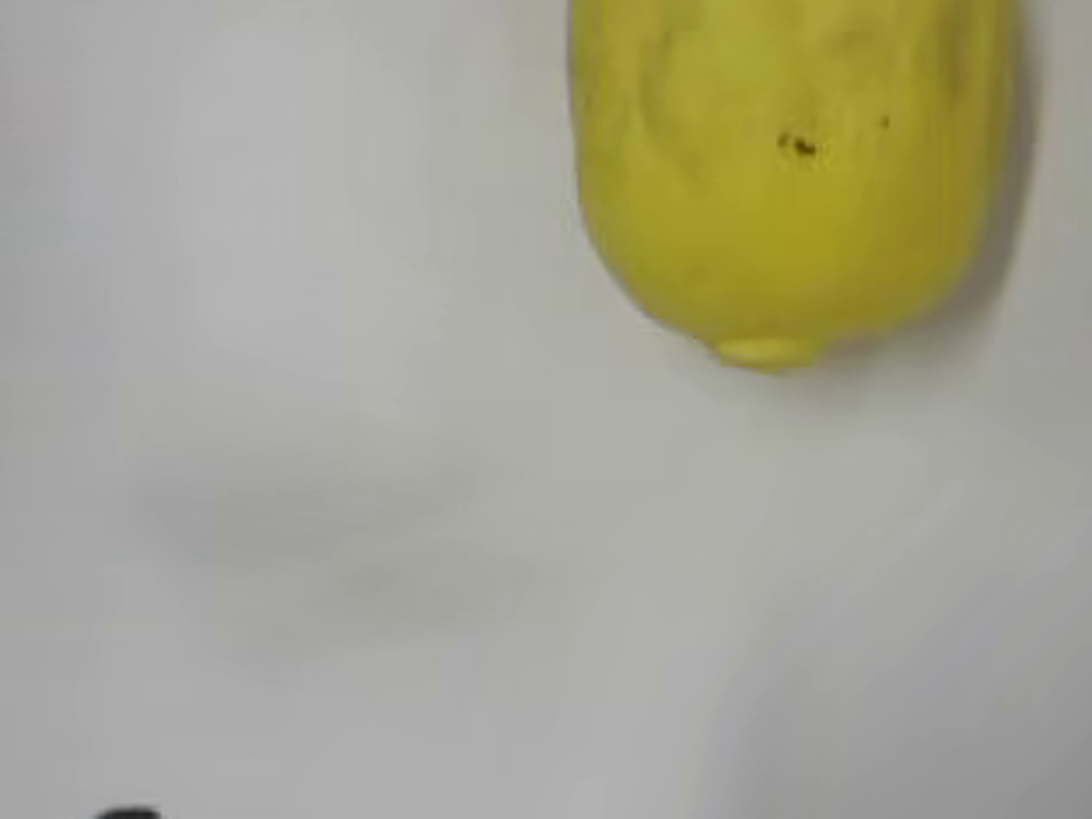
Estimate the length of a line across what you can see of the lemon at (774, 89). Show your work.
True size ≈ 6.2 cm
Edge pixels: (575, 89), (1020, 89)
Size in the image = 1020 − 575 = 445 px
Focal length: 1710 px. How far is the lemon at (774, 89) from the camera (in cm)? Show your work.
Distance from the camera = focal length × true size / size in the image = 1710 × 6.2 / 445 = 23.8 cm
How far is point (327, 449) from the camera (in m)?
0.302
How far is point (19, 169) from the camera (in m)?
0.300
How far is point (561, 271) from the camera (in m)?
0.294
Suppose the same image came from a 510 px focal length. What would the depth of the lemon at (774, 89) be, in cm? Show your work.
Distance from the camera = focal length × true size / size in the image = 510 × 6.2 / 445 = 7.1 cm
